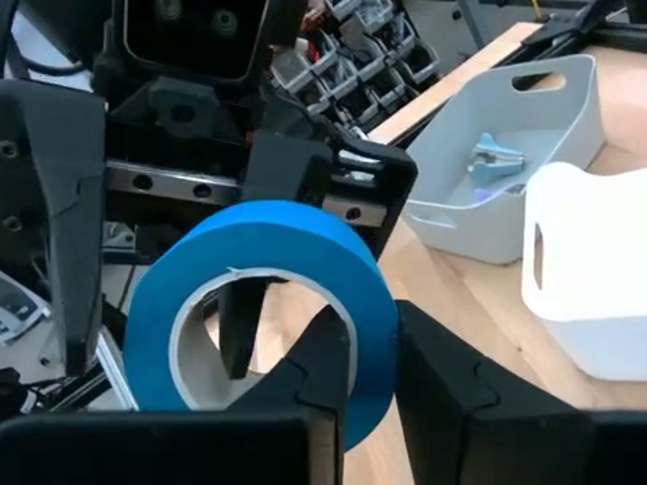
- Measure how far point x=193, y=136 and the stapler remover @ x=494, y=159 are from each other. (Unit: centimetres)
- 39.7 cm.
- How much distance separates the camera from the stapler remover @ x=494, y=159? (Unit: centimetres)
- 47.1 cm.
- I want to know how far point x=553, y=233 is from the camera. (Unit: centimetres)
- 30.9 cm.
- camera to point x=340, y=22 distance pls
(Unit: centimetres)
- 195.3 cm.
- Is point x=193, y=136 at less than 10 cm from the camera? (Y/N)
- N.
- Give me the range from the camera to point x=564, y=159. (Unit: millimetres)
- 366 mm.
